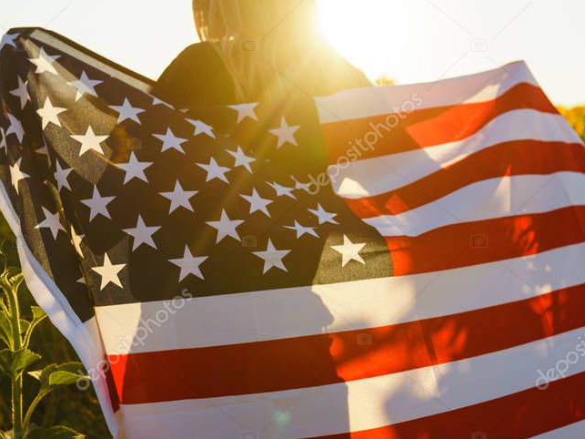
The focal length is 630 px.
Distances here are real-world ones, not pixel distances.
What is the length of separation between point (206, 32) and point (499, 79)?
1.63 metres

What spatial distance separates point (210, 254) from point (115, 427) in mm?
674

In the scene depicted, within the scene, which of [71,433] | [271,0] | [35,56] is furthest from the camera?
[271,0]

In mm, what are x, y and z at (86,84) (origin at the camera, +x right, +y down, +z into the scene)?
(-844, -557, 2599)

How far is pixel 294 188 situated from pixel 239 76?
696 millimetres

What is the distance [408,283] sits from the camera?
2695 mm

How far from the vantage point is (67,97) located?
2.52 metres

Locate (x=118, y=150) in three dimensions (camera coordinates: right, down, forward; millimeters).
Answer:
(-679, -270, 2480)

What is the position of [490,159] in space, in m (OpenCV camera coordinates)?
(1.01, -0.30, 3.15)

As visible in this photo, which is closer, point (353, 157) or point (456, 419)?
point (456, 419)

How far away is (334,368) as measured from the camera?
8.00 ft

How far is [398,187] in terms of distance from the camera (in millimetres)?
3151

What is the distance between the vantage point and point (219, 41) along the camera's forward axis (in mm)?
3207

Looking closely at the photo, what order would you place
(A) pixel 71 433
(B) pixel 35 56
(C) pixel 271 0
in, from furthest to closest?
(C) pixel 271 0
(B) pixel 35 56
(A) pixel 71 433

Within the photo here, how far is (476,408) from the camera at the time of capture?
8.46 ft

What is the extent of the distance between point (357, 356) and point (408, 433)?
0.36 metres

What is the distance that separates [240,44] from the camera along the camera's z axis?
10.4 ft

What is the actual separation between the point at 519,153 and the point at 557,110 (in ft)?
1.54

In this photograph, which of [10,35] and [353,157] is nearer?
[10,35]

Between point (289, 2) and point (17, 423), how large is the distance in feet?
7.53

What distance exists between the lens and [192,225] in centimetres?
240

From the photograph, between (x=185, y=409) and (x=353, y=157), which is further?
(x=353, y=157)

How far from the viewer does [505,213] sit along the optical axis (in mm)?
2984
